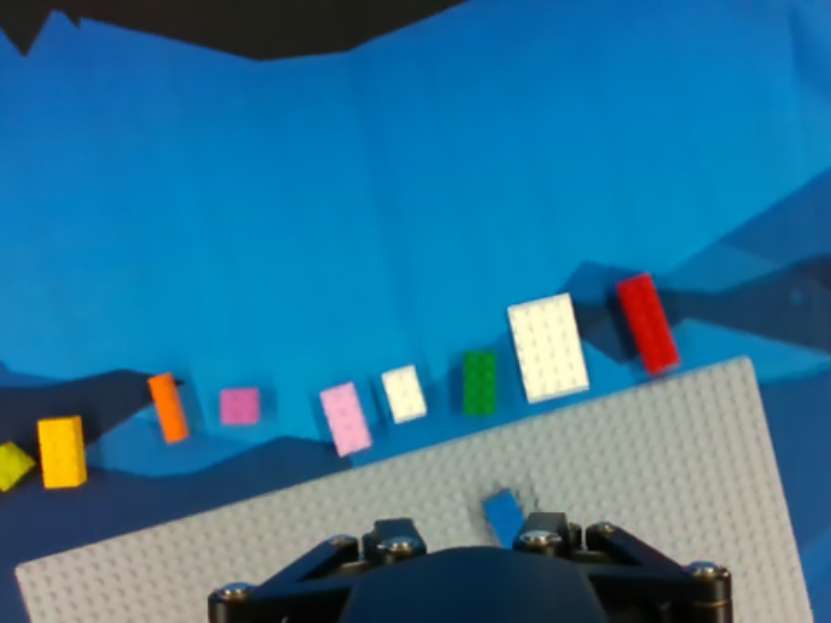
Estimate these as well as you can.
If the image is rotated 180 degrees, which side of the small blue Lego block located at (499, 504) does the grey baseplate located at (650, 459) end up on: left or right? left
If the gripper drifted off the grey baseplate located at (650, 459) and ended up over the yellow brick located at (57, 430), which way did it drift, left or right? left
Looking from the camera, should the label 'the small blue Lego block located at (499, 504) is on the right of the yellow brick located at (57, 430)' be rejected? no
